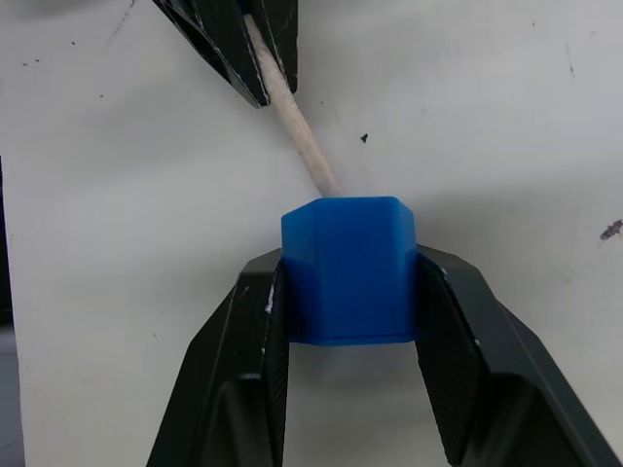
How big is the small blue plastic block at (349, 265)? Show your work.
True span ~ 2.9 cm
Edges: (347, 197), (352, 343)
Span in the image = sqrt((352 - 347)**2 + (343 - 197)**2) = 146 px
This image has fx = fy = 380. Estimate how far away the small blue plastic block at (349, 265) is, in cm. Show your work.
Distance from the camera = focal length * true span / span in the image = 380 * 2.9 / 146 = 7.5 cm
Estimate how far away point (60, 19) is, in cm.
11.0
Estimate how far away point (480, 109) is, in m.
0.10
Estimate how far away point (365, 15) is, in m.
0.10
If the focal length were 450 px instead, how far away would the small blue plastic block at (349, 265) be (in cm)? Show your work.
Distance from the camera = focal length * true span / span in the image = 450 * 2.9 / 146 = 8.9 cm
